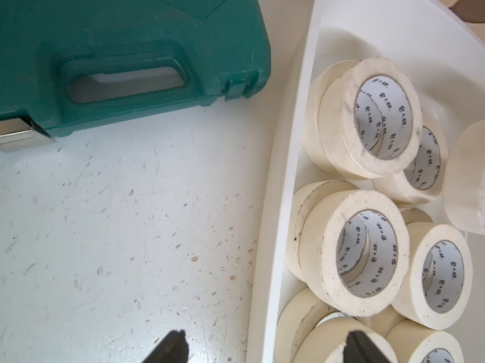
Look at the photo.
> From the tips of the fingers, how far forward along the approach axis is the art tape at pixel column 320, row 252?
113 millimetres.
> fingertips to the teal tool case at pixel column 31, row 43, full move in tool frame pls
147 millimetres to the left, 103 millimetres up and 117 millimetres forward.
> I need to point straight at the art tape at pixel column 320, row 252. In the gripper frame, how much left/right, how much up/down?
47 millimetres to the right and 45 millimetres down.
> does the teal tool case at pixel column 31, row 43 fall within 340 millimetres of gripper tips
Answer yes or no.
Yes.
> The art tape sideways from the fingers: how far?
47 millimetres to the right.
